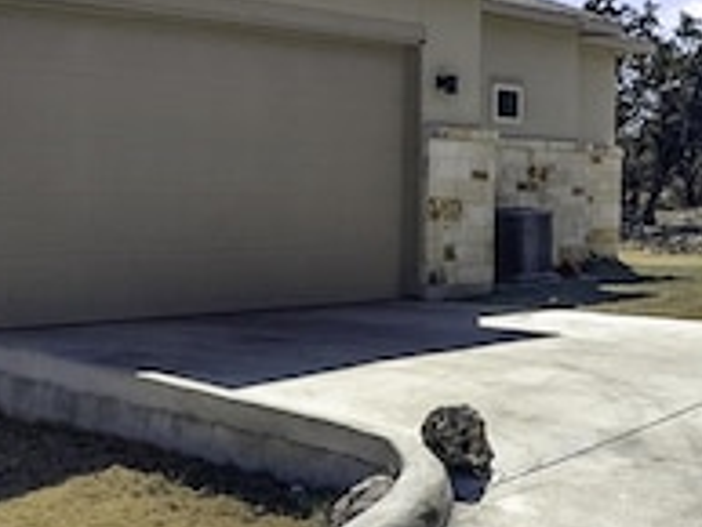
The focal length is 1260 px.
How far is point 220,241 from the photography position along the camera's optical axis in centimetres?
1247

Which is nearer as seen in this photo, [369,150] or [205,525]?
[205,525]

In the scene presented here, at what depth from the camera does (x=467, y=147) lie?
15.1 m

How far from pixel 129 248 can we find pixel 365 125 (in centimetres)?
358

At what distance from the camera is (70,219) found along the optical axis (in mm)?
11089

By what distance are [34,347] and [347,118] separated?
5.37 meters

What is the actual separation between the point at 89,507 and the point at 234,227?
20.0ft

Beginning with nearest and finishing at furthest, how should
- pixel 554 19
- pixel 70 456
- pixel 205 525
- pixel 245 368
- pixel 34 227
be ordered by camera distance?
pixel 205 525 < pixel 70 456 < pixel 245 368 < pixel 34 227 < pixel 554 19

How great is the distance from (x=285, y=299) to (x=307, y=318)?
2.74ft

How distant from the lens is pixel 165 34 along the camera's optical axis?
11.8 m

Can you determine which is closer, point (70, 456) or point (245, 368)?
point (70, 456)

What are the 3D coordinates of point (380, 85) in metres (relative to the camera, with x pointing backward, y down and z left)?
(-14.22, -1.99, -0.29)

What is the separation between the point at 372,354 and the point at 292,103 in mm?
3962

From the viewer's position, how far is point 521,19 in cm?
1838

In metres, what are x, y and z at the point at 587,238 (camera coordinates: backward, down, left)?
(-20.16, -0.41, -3.50)

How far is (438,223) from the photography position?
14.7 meters

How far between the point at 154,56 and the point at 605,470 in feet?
21.2

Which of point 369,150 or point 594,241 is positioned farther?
point 594,241

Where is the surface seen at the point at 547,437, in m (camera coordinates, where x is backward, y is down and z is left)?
(-7.46, 0.98, -1.07)

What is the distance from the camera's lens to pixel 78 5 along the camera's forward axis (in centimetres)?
1088

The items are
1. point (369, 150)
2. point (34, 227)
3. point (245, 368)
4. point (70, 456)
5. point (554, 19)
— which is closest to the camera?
point (70, 456)

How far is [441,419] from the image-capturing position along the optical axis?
6.81m

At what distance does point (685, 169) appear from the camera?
129ft
